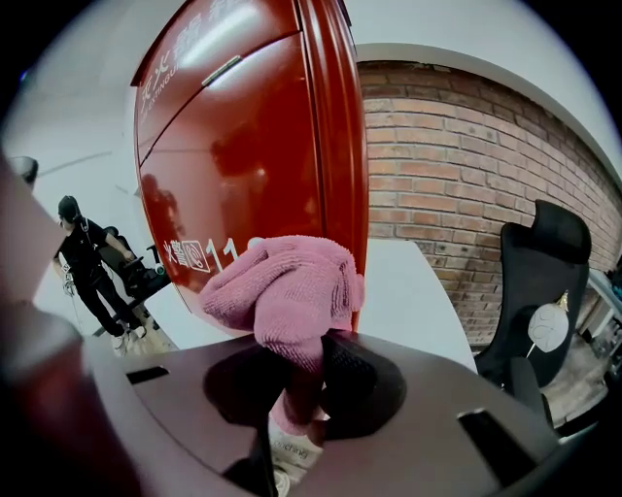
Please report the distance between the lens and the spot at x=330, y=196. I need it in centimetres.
It's about 9.1 centimetres away.
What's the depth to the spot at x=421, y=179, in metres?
Estimated at 0.408 metres.
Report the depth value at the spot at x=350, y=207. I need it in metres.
Depth: 0.091 metres.
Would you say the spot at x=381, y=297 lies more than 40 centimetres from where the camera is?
no
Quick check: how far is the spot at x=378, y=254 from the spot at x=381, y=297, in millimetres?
Best guess: 203 millimetres.
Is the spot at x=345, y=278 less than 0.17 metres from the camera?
yes
